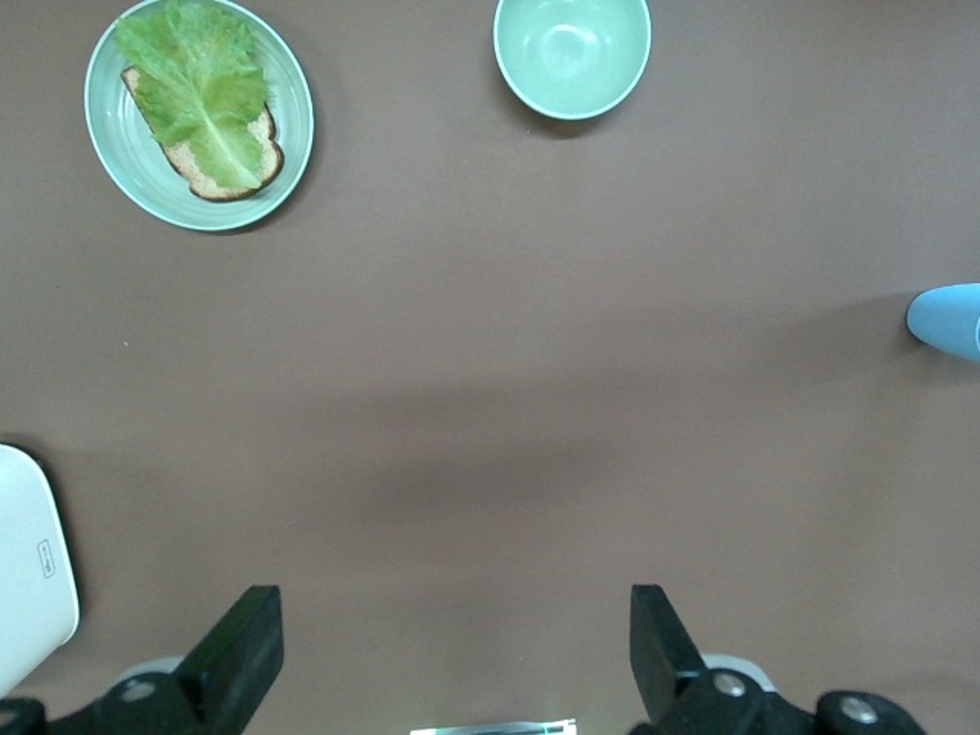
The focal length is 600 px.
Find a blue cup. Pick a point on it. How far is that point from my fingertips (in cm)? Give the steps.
Where the fingertips would meet: at (457, 598), depth ≈ 16.4 cm
Blue cup: at (950, 319), depth ≈ 55.5 cm
Ahead = object depth - fingertip depth = 55.5 - 16.4 = 39.1 cm
Right of the fingertips ≈ 44.0 cm
Down from the fingertips ≈ -11.4 cm
Straight-line distance = sqrt(ahead^2 + right^2 + down^2) = sqrt(39.1^2 + 44.0^2 + (-11.4)^2) = 60.0 cm
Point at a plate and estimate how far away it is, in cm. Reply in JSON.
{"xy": [130, 184], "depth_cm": 54.1}
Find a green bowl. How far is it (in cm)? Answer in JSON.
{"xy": [573, 54], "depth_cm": 54.1}
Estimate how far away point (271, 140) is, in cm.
54.3
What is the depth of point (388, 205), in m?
0.572
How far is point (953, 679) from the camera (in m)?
0.710
